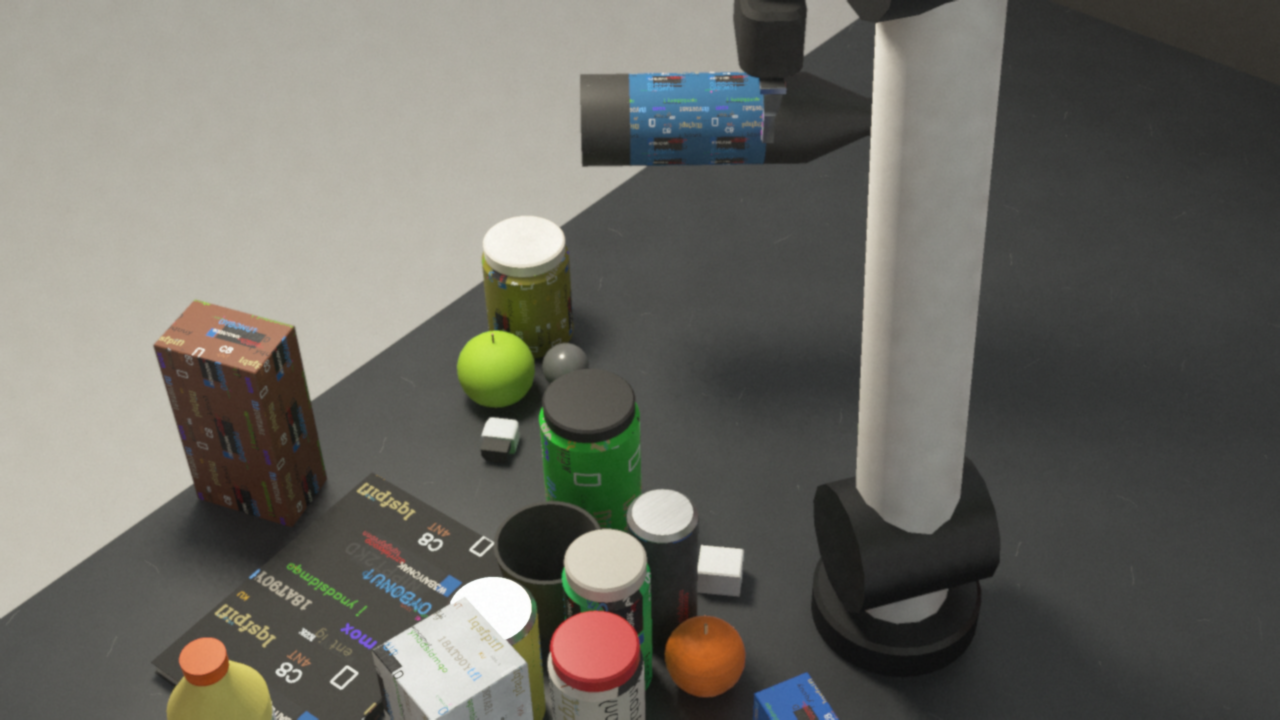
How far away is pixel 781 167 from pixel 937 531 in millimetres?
654

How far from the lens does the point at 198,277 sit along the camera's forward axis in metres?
2.647

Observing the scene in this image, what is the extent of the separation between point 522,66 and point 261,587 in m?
1.921

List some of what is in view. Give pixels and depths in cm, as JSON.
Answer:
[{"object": "plug", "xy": [499, 439], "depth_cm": 143.7}, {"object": "can", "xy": [668, 557], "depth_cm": 120.9}]

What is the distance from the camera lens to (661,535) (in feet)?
3.929

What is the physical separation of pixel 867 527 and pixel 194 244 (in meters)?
1.796

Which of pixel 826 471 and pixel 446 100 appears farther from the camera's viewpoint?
pixel 446 100

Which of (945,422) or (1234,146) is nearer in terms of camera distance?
(945,422)

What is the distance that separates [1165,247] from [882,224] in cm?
70.1

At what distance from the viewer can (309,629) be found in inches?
50.79

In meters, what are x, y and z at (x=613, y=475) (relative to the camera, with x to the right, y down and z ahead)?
(-0.021, 0.093, 1.314)

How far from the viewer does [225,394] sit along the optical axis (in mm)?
1299

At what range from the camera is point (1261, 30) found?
1836 millimetres

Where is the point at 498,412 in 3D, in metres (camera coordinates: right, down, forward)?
(-0.128, 0.048, 1.487)

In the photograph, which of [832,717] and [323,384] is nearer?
[832,717]

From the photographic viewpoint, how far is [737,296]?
160.1 centimetres

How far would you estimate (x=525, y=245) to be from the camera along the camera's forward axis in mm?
1481

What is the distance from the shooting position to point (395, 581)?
1325 mm
